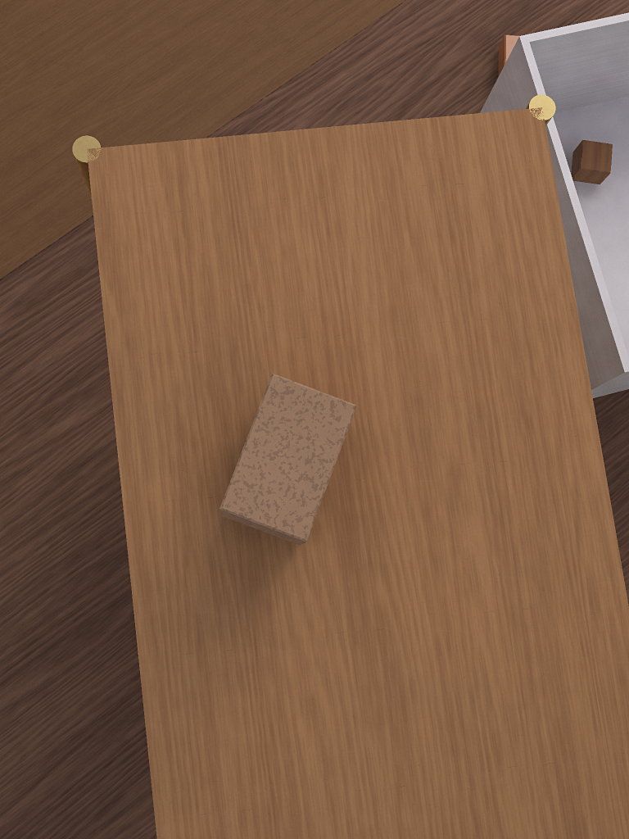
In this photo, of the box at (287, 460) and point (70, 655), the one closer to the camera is the box at (287, 460).
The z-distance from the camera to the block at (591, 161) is 97.5 cm.
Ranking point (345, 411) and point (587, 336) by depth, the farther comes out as point (587, 336).
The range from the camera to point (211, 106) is 186.2 cm.
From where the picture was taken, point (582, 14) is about 103.6 cm away.
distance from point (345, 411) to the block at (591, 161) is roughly 66.3 cm
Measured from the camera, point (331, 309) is 47.6 cm away.
